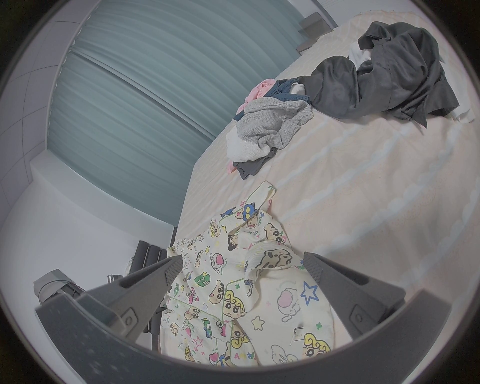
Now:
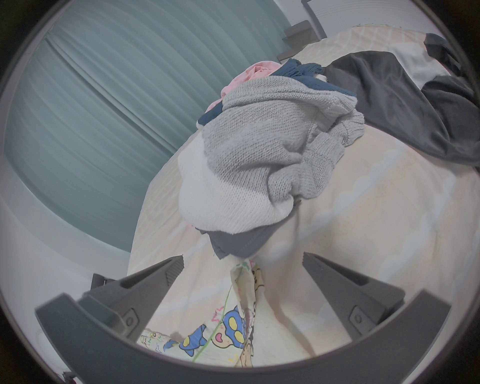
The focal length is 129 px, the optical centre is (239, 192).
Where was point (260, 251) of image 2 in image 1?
[259, 171]
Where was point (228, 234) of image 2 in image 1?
[246, 162]
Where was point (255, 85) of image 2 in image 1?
[257, 102]
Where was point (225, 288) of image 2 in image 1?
[244, 189]
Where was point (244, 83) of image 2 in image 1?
[253, 101]
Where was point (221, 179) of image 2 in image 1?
[242, 140]
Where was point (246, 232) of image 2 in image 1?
[253, 162]
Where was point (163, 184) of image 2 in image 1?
[208, 161]
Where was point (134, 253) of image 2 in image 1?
[186, 207]
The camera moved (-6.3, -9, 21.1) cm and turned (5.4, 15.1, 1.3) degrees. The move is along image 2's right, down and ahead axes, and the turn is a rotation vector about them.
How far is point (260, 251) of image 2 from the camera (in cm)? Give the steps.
Match in image 1: (259, 171)
Lens distortion: small
With the camera's turn undone = (259, 171) rotated by (-5.4, -15.1, -1.3) degrees = (224, 183)
Shift in y = 183 − 251 = -68 px
Pixels from centre = 183 − 192 = -9 px
Depth = (focal length × move down − pixels from centre × move ahead) / shift = (129 × (-9) − (-9) × 21.1) / (-68) = (-1161 − (-189.9)) / (-68) = -971.1 / (-68) = 14.3 cm
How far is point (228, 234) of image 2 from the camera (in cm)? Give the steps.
Match in image 1: (246, 162)
Lens distortion: small
With the camera's turn undone = (246, 162) rotated by (-5.4, -15.1, -1.3) degrees = (211, 174)
Shift in y = 174 − 234 = -60 px
Pixels from centre = 174 − 192 = -18 px
Depth = (focal length × move down − pixels from centre × move ahead) / shift = (129 × (-9) − (-18) × 21.1) / (-60) = (-1161 − (-379.8)) / (-60) = -781.2 / (-60) = 13.0 cm
